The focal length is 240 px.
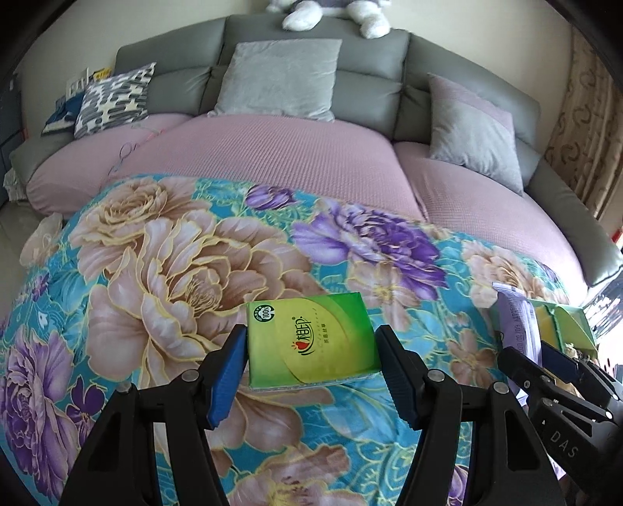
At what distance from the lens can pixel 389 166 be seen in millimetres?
497

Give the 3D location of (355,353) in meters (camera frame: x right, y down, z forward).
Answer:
(0.021, 0.040, 0.106)

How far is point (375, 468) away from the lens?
136mm

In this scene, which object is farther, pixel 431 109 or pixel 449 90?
pixel 431 109

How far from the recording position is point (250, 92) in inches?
22.91

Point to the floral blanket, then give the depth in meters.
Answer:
[155, 272], 0.219 meters

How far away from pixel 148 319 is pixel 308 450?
183mm

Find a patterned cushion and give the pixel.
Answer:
(113, 97)

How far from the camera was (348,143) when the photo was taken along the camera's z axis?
0.531m

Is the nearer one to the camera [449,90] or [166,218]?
[166,218]

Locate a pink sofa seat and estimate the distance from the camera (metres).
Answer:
(272,155), 0.431 metres

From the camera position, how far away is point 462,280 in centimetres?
27.6

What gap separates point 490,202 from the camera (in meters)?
0.467

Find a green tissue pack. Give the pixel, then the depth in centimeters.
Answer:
[311,338], 10.9 centimeters

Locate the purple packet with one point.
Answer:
(516, 323)

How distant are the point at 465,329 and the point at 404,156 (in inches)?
24.49

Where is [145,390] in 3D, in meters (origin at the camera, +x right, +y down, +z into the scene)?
(-0.060, 0.045, 0.063)

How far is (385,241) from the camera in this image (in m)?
0.303

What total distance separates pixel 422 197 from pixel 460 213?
3.74 inches

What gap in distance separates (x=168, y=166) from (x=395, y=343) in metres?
0.497

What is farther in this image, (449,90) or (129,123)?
(129,123)

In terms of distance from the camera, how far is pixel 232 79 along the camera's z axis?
0.580m
